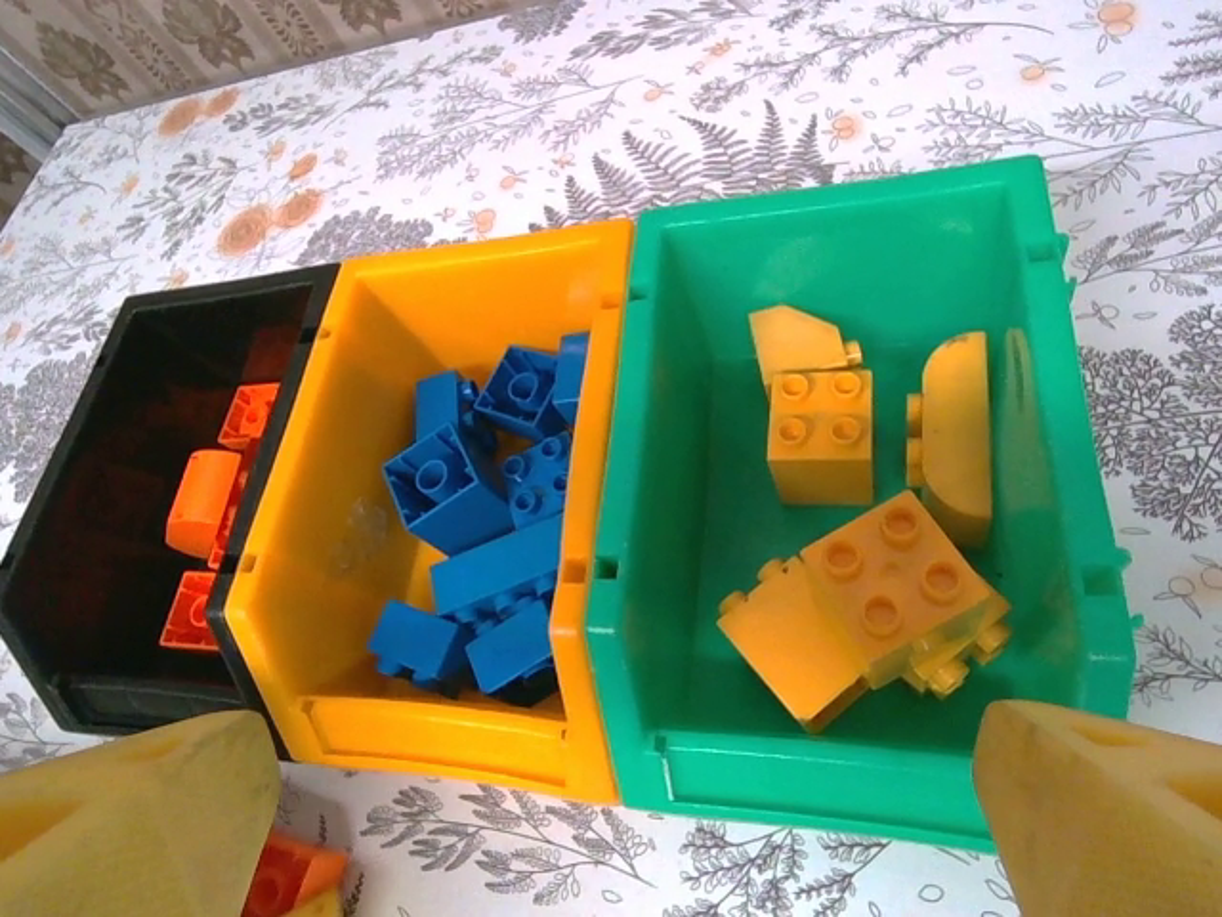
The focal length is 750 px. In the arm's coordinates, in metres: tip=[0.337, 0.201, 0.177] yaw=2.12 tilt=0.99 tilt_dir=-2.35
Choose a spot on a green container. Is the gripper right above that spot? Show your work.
Green container: pixel (841, 793)
Where the gripper would land: (783, 807)
Error right in the image ≈ 0.015 m
Error up in the image ≈ 0.002 m
Image right, in the arm's axes = (cos(yaw), sin(yaw)) = (cos(2.12), sin(2.12)) = (-0.522, 0.853)
Image up, in the arm's axes = (-sin(yaw), cos(yaw)) = (-0.853, -0.522)
Move = error right × image right + error up × image up = 0.015 × (-0.522, 0.853) + 0.002 × (-0.853, -0.522) = (-0.010, 0.012) m
New position = tip + move = (0.337, 0.201) + (-0.010, 0.012) = (0.327, 0.213) m
Distance to move = √((-0.010)² + 0.012²) = 0.016 m
Lined up (within 0.02 m)? 0.016 < 0.02, so yes
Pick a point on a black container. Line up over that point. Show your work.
Black container: pixel (77, 574)
Where the gripper would land: (783, 807)
Error right in the image ≈ -0.266 m
Error up in the image ≈ 0.094 m
Image right, in the arm's axes = (cos(yaw), sin(yaw)) = (cos(2.12), sin(2.12)) = (-0.522, 0.853)
Image up, in the arm's axes = (-sin(yaw), cos(yaw)) = (-0.853, -0.522)
Move = error right × image right + error up × image up = -0.266 × (-0.522, 0.853) + 0.094 × (-0.853, -0.522) = (0.059, -0.276) m
New position = tip + move = (0.337, 0.201) + (0.059, -0.276) = (0.396, -0.075) m
Distance to move = √(0.059² + (-0.276)²) = 0.282 m
Lined up to begin with (within 0.02 m)? 0.282 ≥ 0.02, so no
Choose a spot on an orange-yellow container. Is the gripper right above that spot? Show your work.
Orange-yellow container: pixel (421, 736)
Where the gripper would land: (783, 807)
Error right in the image ≈ -0.108 m
Error up in the image ≈ 0.024 m
Image right, in the arm's axes = (cos(yaw), sin(yaw)) = (cos(2.12), sin(2.12)) = (-0.522, 0.853)
Image up, in the arm's axes = (-sin(yaw), cos(yaw)) = (-0.853, -0.522)
Move = error right × image right + error up × image up = -0.108 × (-0.522, 0.853) + 0.024 × (-0.853, -0.522) = (0.036, -0.105) m
New position = tip + move = (0.337, 0.201) + (0.036, -0.105) = (0.373, 0.096) m
Distance to move = √(0.036² + (-0.105)²) = 0.111 m
Lined up (within 0.02 m)? 0.111 ≥ 0.02, so no
